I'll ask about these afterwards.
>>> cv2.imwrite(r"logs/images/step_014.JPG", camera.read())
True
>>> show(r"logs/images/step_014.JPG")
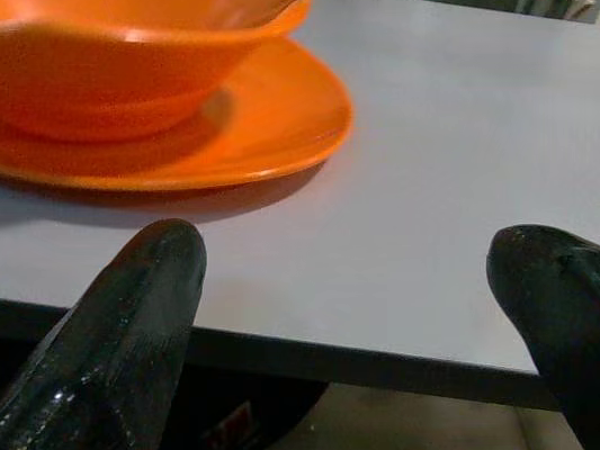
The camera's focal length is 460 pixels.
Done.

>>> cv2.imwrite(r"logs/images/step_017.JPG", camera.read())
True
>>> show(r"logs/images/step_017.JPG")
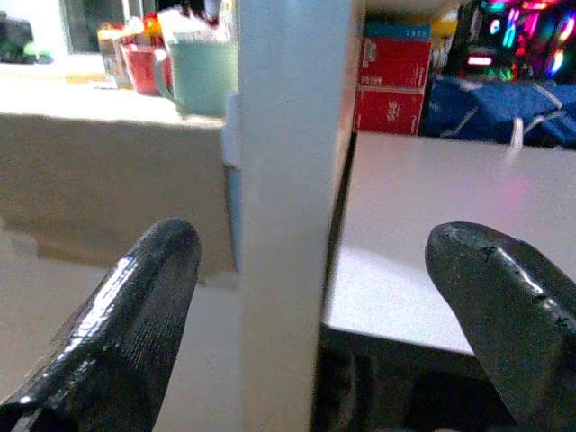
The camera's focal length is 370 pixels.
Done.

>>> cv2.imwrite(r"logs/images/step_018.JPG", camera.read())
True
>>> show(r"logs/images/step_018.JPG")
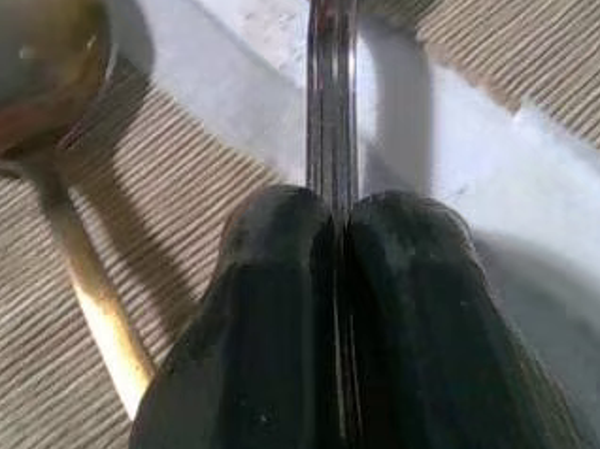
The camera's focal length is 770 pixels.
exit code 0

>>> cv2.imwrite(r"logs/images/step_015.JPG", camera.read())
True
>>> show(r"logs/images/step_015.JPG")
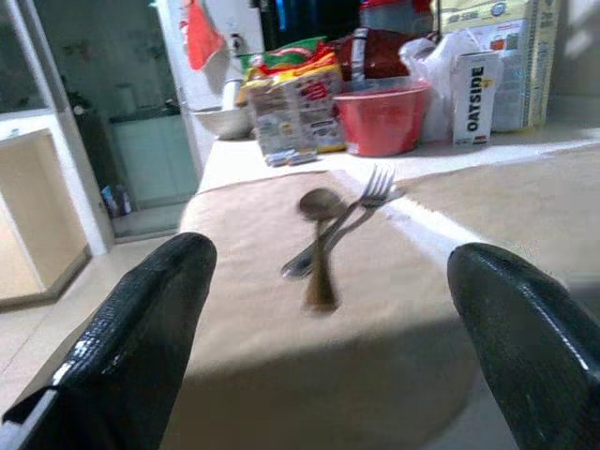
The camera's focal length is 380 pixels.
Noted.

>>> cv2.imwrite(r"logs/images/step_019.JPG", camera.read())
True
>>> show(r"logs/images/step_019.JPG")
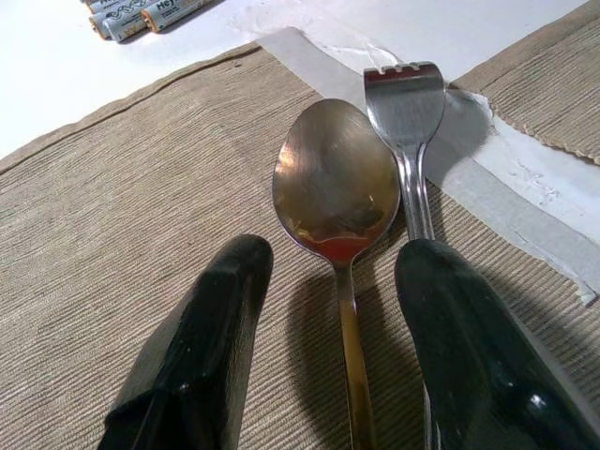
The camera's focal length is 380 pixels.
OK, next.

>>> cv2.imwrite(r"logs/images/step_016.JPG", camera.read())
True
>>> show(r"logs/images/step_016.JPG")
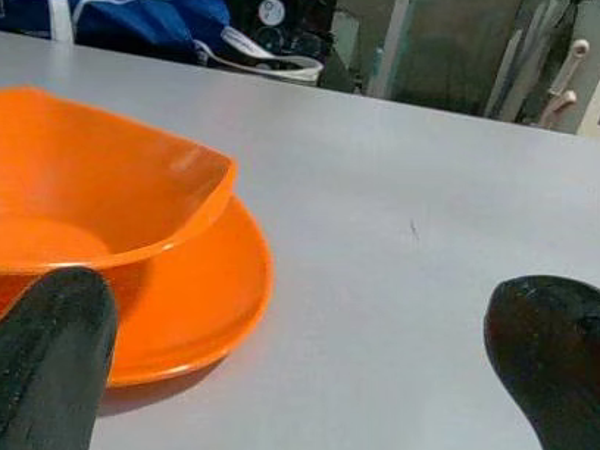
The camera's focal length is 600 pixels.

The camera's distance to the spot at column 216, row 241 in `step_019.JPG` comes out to 13.0 centimeters.
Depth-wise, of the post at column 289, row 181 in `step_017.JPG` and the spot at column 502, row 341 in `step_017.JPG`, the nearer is the spot at column 502, row 341 in `step_017.JPG`.
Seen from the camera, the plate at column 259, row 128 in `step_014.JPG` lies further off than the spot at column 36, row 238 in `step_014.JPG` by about 7.2 centimeters.
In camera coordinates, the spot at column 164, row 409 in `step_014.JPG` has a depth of 7.7 centimeters.
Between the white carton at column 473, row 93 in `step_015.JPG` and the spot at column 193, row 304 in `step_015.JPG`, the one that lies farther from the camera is the white carton at column 473, row 93 in `step_015.JPG`.
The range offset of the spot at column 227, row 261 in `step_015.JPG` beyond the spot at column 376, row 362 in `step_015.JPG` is 8.4 centimeters.
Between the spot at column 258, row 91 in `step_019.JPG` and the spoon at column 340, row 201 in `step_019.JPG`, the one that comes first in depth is the spoon at column 340, row 201 in `step_019.JPG`.
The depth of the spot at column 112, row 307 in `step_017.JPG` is 6.1 centimeters.
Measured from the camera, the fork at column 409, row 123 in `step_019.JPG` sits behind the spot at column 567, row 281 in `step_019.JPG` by 3.0 centimeters.
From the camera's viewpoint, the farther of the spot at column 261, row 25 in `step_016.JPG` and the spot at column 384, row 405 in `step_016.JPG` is the spot at column 261, row 25 in `step_016.JPG`.
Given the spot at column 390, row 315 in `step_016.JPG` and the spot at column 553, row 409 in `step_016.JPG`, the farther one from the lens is the spot at column 390, row 315 in `step_016.JPG`.
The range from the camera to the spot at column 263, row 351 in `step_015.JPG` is 18.4 centimeters.
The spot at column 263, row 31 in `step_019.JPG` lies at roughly 20.8 centimeters from the camera.
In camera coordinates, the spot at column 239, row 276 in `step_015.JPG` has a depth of 25.1 centimeters.
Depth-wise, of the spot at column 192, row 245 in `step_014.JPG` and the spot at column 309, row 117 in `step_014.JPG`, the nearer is the spot at column 192, row 245 in `step_014.JPG`.
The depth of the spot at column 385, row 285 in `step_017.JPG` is 22.0 centimeters.
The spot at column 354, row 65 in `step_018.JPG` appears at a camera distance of 12.6 centimeters.
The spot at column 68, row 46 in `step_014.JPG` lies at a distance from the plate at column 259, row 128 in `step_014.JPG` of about 11.2 centimeters.
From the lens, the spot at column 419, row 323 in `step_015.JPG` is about 19.1 centimeters away.
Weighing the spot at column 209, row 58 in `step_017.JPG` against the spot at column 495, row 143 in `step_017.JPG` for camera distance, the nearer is the spot at column 209, row 58 in `step_017.JPG`.
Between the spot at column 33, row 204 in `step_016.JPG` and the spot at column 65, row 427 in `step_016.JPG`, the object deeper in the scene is the spot at column 33, row 204 in `step_016.JPG`.
